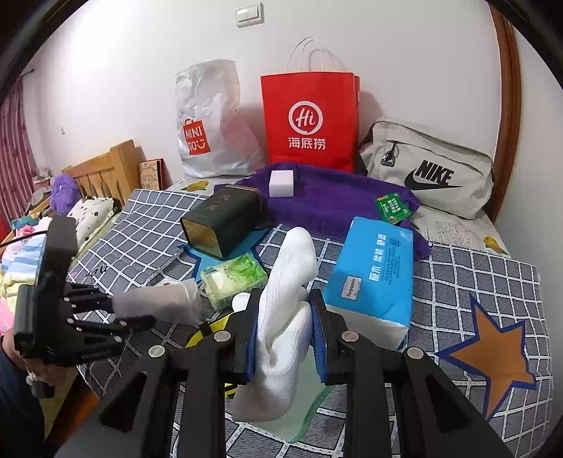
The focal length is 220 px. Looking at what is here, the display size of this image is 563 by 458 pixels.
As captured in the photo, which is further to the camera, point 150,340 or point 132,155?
point 132,155

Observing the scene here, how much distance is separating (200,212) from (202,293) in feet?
0.393

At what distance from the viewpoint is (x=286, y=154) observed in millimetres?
538

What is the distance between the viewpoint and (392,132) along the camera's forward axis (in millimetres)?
416

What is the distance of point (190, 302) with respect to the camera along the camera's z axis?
0.213 meters

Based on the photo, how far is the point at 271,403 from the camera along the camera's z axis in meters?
0.074

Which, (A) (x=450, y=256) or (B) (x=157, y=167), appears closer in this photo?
(A) (x=450, y=256)

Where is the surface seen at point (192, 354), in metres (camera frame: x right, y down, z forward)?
(-0.034, 0.042, 0.066)

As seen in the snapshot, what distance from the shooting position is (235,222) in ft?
1.040

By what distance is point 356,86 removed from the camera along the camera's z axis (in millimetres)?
404

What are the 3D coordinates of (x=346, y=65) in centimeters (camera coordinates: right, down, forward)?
(16.5, -47.7, 43.6)

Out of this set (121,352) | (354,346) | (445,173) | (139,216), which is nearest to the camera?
(354,346)

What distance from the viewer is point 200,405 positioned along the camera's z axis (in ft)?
0.147

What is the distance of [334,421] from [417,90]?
706 millimetres

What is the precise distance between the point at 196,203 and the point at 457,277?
50.5 cm

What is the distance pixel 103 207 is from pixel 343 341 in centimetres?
140.3

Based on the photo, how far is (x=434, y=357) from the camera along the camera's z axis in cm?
16.5

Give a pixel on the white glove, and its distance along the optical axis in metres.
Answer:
(285,317), 0.093 metres

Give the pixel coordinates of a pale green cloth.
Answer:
(310, 402)
